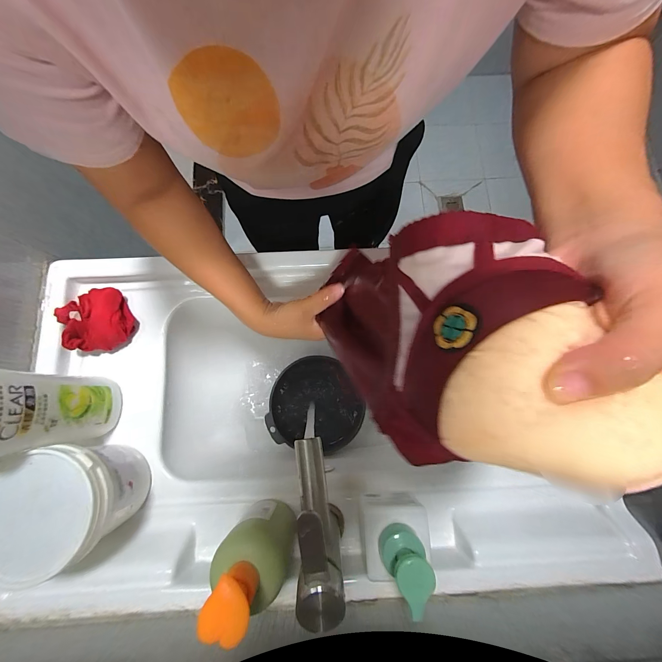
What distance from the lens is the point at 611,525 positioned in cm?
39.0

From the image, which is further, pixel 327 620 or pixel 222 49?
pixel 327 620

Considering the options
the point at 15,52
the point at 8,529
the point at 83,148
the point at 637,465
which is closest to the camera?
the point at 637,465

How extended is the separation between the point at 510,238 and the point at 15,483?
0.492 metres

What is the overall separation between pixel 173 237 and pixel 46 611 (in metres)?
0.447

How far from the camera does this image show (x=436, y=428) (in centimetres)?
15.9

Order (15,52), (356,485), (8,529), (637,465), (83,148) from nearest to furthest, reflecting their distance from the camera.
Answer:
(637,465) < (15,52) < (83,148) < (8,529) < (356,485)

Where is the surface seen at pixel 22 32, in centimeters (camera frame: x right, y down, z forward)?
(-15.1, -14.6, 14.5)

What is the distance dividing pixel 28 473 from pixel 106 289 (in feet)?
0.800

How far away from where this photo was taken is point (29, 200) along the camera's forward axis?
43.1cm

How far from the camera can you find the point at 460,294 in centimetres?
15.1

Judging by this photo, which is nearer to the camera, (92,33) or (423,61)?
(92,33)

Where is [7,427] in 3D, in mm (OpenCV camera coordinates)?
(-302, 91, 278)

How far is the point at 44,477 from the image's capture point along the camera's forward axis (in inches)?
12.18

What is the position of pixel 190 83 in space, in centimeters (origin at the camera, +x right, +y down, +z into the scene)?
(-8.2, -14.4, 17.3)

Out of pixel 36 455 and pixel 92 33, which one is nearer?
pixel 92 33

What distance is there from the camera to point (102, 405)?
1.299 feet

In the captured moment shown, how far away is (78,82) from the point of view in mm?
182

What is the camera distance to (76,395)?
36.1 cm

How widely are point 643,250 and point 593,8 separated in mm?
166

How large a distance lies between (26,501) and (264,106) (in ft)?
1.414

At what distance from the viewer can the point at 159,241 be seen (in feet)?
1.044

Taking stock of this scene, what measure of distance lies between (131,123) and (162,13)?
0.119 m
